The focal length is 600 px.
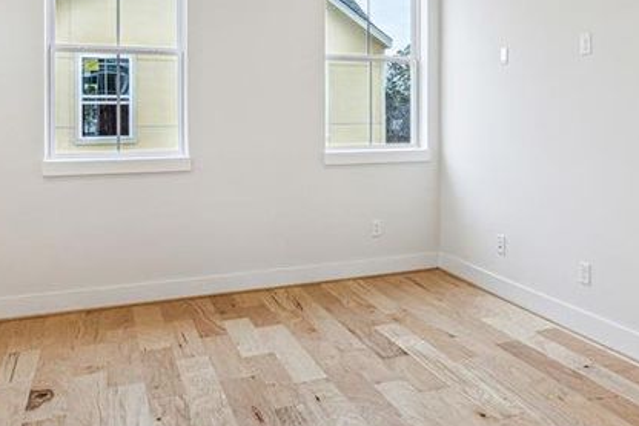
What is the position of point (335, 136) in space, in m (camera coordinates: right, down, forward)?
(0.13, -0.60, 4.51)

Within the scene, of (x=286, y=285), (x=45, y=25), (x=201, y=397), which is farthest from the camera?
(x=286, y=285)

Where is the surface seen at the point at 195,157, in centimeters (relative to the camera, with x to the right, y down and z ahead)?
(-82, -40, 408)

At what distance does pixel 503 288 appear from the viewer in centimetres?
405

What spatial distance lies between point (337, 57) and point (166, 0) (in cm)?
129

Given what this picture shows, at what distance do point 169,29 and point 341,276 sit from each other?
2.14 meters

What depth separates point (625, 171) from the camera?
3022 mm

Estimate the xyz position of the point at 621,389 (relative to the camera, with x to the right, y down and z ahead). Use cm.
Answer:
(136, 77, 277)

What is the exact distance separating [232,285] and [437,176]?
1.78 m

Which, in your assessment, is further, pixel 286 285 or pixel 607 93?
pixel 286 285

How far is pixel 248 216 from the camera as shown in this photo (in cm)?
427

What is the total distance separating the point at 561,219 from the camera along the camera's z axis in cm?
351

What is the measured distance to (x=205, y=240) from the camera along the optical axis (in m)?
4.20

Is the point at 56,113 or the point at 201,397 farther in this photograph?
the point at 56,113

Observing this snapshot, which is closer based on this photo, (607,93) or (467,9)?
(607,93)

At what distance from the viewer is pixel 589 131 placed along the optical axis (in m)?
3.22

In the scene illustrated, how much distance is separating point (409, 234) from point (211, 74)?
1950mm

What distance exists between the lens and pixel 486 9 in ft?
13.0

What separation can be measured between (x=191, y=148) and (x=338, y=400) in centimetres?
204

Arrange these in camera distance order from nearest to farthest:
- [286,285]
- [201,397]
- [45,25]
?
1. [201,397]
2. [45,25]
3. [286,285]

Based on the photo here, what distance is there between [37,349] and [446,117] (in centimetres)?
310

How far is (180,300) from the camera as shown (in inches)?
163

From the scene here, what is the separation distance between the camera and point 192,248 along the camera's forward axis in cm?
418
